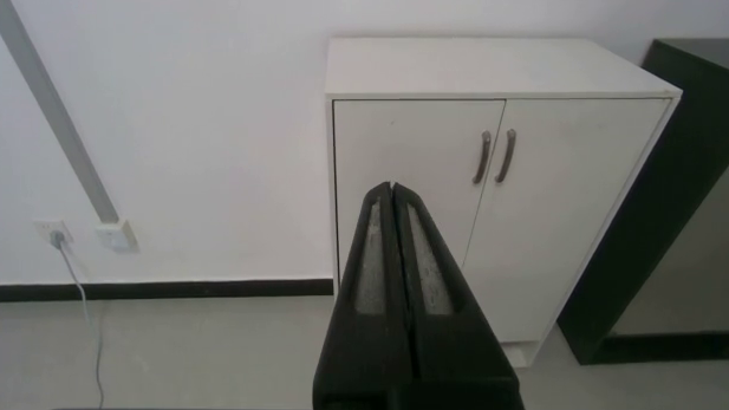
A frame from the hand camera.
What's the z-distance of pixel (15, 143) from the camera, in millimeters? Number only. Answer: 788
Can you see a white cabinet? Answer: yes
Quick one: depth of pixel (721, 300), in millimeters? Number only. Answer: 840
